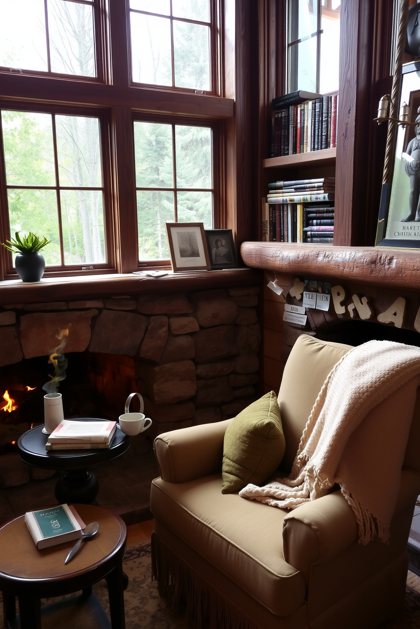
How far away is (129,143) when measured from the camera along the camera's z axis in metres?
2.83

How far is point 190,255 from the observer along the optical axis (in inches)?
118

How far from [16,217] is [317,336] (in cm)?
174

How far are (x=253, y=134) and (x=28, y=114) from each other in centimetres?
131

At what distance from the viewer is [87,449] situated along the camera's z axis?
6.53 ft

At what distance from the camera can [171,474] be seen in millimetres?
1912

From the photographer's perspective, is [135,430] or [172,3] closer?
[135,430]

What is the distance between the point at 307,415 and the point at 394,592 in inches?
26.6

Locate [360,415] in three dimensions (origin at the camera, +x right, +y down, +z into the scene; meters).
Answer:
(0.48, 0.32, 1.61)

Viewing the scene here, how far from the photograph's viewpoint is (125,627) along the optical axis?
5.74ft

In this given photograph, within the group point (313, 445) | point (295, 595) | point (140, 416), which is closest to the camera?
point (295, 595)

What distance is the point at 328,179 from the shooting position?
8.75 feet

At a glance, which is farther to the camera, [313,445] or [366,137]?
[366,137]

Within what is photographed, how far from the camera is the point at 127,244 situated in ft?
9.53

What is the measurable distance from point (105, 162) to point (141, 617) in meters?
2.25

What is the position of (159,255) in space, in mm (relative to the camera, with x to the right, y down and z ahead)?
(-309, -360, 3080)

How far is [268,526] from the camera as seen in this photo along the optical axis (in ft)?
5.28

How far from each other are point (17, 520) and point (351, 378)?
4.06ft

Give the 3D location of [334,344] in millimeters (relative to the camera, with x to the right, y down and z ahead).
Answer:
(500, 120, 2025)

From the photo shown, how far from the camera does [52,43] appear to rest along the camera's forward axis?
266 centimetres

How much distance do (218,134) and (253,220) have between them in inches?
22.6

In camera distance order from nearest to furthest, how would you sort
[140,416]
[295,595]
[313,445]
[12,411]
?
1. [295,595]
2. [313,445]
3. [140,416]
4. [12,411]
